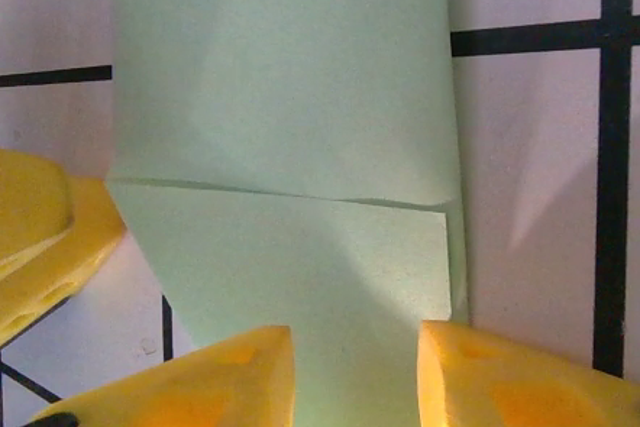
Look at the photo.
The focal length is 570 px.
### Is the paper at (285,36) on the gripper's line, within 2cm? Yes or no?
No.

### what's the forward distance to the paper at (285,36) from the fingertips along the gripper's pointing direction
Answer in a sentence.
Looking down the gripper's axis, the fingertips are behind the paper at (285,36) by 0.041m.

